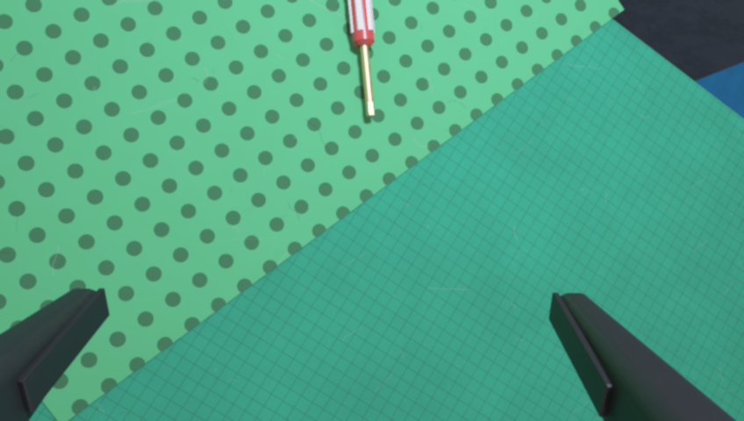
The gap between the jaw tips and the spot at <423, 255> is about 12 in.
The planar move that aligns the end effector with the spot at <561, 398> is 6 in to the right and 9 in down.
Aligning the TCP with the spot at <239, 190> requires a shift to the left.
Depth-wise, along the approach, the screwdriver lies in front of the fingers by 13 in.
